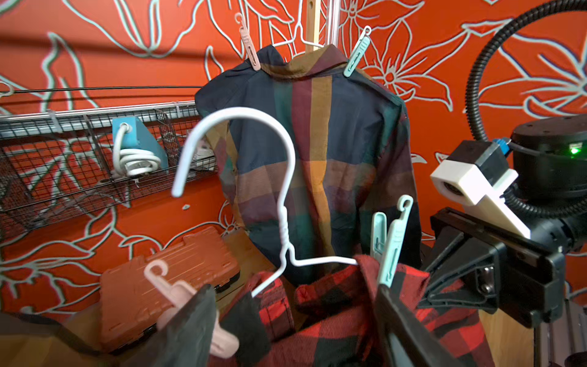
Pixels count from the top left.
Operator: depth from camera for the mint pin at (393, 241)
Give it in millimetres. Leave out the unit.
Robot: 159
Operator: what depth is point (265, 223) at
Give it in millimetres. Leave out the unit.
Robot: 419
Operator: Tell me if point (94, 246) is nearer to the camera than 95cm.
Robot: yes
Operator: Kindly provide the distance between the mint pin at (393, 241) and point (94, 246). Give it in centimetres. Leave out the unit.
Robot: 62.9
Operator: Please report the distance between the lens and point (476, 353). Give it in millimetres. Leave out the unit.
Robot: 218
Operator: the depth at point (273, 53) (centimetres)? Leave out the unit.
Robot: 33.1
